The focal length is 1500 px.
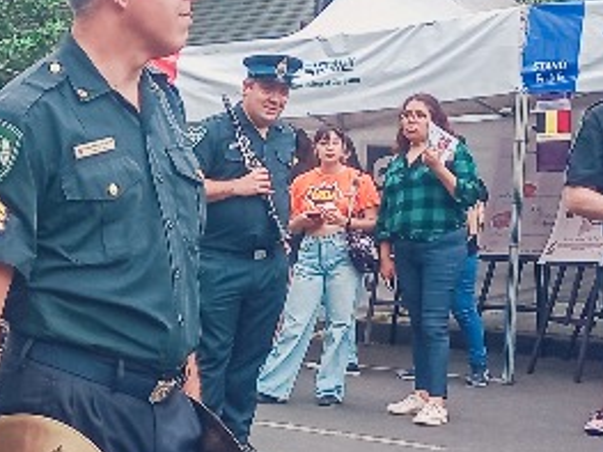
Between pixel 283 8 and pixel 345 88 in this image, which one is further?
pixel 283 8

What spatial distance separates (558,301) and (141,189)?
973 centimetres

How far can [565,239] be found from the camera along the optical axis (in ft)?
37.5

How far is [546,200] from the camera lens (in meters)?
11.9

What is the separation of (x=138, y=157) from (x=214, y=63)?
895 cm

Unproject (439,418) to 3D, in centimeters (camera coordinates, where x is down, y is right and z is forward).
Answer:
(114, 81, 910)

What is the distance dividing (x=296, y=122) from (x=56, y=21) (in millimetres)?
5388

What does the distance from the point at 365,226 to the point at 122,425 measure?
6848 millimetres

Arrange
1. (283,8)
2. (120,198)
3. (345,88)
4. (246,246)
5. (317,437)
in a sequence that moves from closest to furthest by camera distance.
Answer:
(120,198)
(246,246)
(317,437)
(345,88)
(283,8)

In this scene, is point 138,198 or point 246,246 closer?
point 138,198

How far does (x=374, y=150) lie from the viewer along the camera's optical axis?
15.0 meters

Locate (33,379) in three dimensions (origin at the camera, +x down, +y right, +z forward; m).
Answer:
(0.31, -0.54, 3.01)

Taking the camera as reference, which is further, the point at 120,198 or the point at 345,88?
the point at 345,88

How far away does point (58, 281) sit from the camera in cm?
300

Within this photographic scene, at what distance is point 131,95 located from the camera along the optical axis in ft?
10.4

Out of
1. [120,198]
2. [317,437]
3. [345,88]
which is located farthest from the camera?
[345,88]

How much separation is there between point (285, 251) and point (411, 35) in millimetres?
4177

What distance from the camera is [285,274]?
7130 mm

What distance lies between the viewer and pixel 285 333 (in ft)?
32.4

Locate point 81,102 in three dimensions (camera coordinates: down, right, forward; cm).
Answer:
(-25, -45, 304)

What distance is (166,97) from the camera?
136 inches

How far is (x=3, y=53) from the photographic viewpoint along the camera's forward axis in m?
17.4

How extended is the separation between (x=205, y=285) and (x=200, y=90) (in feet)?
17.4
